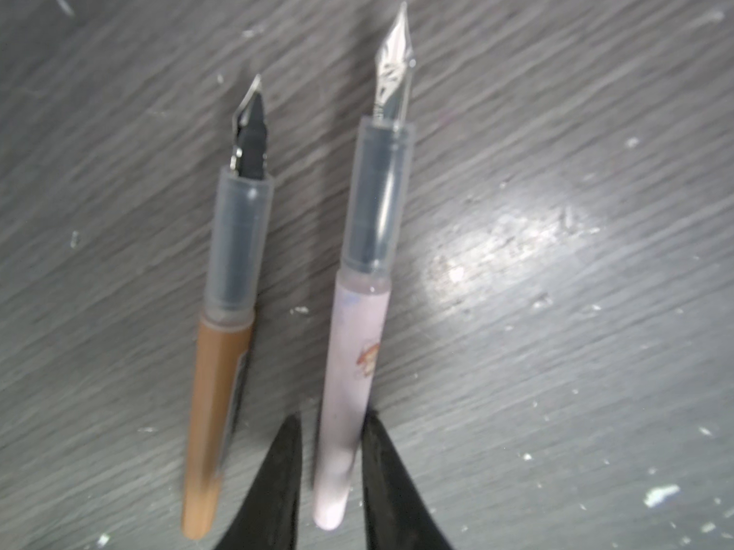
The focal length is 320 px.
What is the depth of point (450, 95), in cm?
6.0
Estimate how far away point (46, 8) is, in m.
0.06
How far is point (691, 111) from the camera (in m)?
0.06
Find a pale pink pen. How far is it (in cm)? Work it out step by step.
Pixel: (344, 365)
Edges: (326, 529), (406, 6)
Size in the image = sqrt((406 - 326)^2 + (529 - 6)^2) = 529 px
True size: about 12.2 cm
Distance from the camera = focal length * true size / size in the image = 320 * 12.2 / 529 = 7.4 cm
